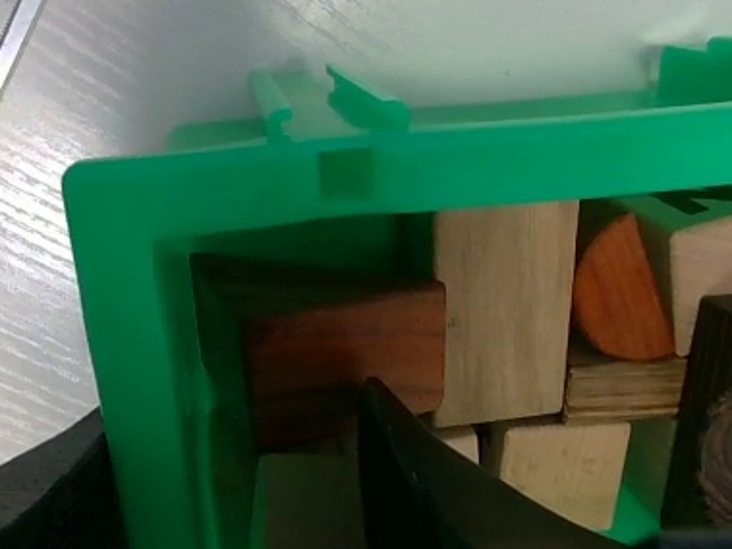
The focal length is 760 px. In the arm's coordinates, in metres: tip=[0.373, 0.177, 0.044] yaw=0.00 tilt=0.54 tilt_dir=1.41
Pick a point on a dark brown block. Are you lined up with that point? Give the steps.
Dark brown block: pixel (321, 331)
Spot straight below the gripper: (256, 386)
Offset right in the picture ≈ 0.012 m
Offset up in the picture ≈ 0.013 m
Picture right, in the arm's axes = (cos(yaw), sin(yaw)) = (cos(0.00), sin(0.00)) = (1.000, 0.000)
Picture up, in the arm's axes = (-sin(yaw), cos(yaw)) = (0.000, 1.000)
Move = offset right * picture right + offset up * picture up = 0.012 * (1.000, 0.000) + 0.013 * (0.000, 1.000) = (0.012, 0.013) m
Goal = tip + move = (0.373, 0.177) + (0.012, 0.013) = (0.385, 0.190) m
Distance to move = sqrt(0.012^2 + 0.013^2) = 0.018 m
Lined up (within 0.02 m)? 0.018 < 0.02, so yes
